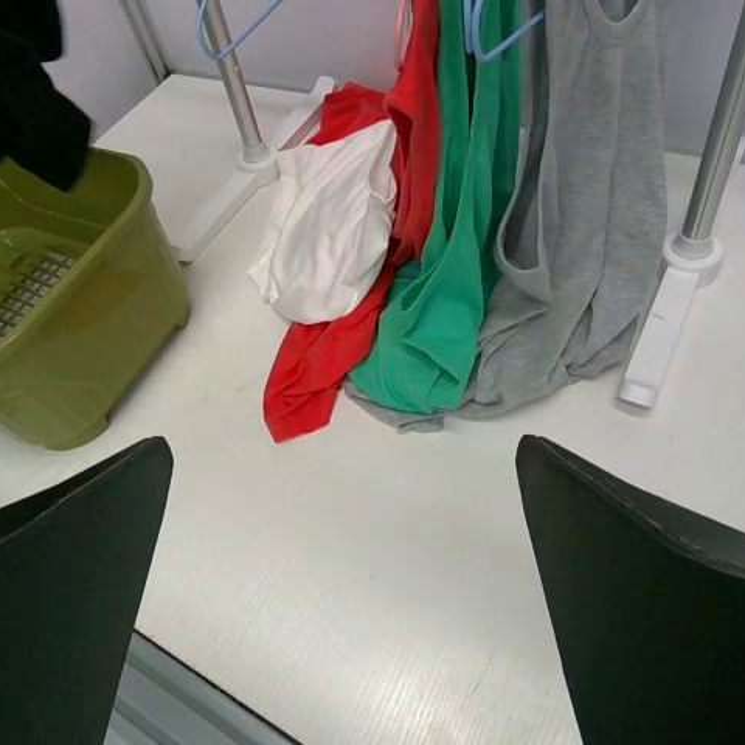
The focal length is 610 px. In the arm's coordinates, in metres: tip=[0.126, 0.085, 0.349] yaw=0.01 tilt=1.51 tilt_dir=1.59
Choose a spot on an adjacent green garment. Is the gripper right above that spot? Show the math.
Adjacent green garment: pixel (415, 371)
Spot straight below the gripper: (428, 688)
Gap right in the picture ≈ 0.009 m (as if seen from straight overhead; perspective puts the point's pixel left of the landing spot)
Gap up in the picture ≈ 0.238 m
Picture right, in the arm's axes = (cos(yaw), sin(yaw)) = (cos(0.01), sin(0.01)) = (1.000, 0.010)
Picture up, in the arm's axes = (-sin(yaw), cos(yaw)) = (-0.010, 1.000)
Move = gap right * picture right + gap up * picture up = 0.009 * (1.000, 0.010) + 0.238 * (-0.010, 1.000) = (0.007, 0.238) m
New position = tip + move = (0.126, 0.085) + (0.007, 0.238) = (0.133, 0.323) m
Distance to move = sqrt(0.007^2 + 0.238^2) = 0.238 m
Lined up (within 0.02 m)? 0.238 >= 0.02, so no
